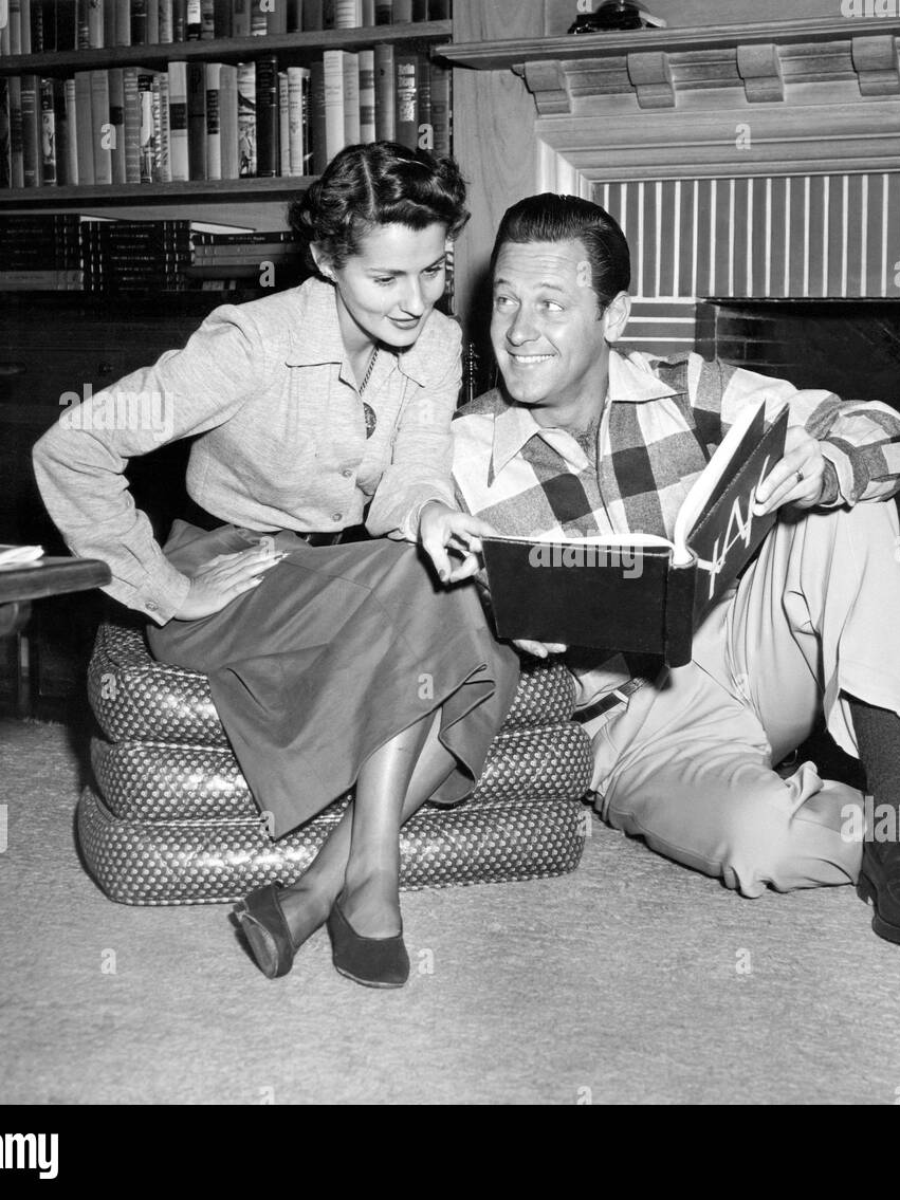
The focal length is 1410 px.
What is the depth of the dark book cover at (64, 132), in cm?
299.2
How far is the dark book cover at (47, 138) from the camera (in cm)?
299.8
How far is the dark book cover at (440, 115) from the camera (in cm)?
268.4
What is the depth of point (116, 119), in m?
2.951
